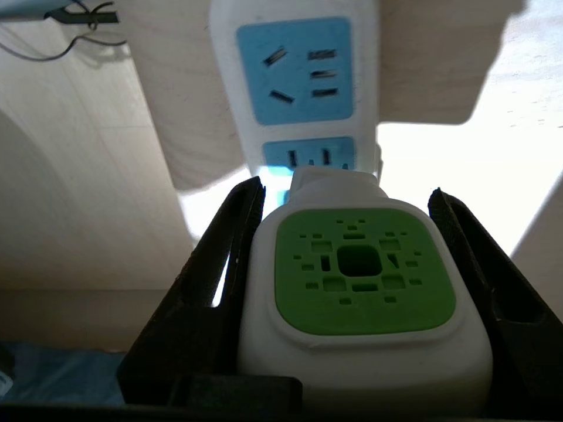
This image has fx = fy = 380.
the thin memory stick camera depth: Thin memory stick not found
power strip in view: Yes
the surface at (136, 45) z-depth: 6.4 inches
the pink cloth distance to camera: No pink cloth visible
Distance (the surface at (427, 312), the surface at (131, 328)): 77.2 inches
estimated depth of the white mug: Not visible
